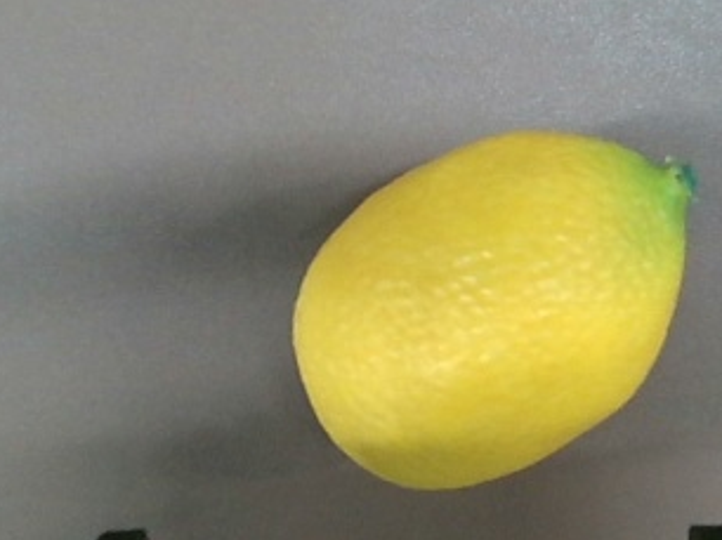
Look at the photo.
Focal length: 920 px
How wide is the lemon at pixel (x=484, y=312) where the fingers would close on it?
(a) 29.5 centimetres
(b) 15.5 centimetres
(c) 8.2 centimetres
c
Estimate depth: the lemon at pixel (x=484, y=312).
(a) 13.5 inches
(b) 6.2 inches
b
